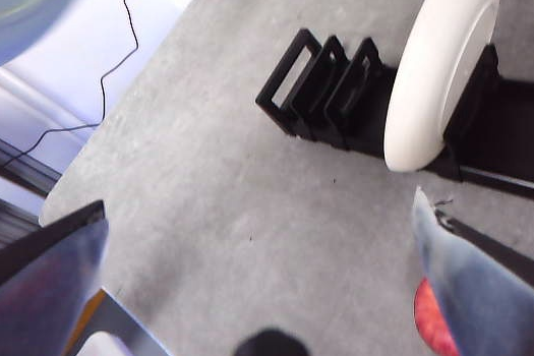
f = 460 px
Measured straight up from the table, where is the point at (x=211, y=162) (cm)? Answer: ~0.0 cm.
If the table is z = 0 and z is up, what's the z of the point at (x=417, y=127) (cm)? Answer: ~13.3 cm.
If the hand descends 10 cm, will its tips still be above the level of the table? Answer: Yes.
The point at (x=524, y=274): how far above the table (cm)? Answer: ~32.9 cm.
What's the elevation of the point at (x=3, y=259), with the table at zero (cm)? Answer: ~37.6 cm.
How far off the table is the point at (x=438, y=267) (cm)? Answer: ~31.1 cm.
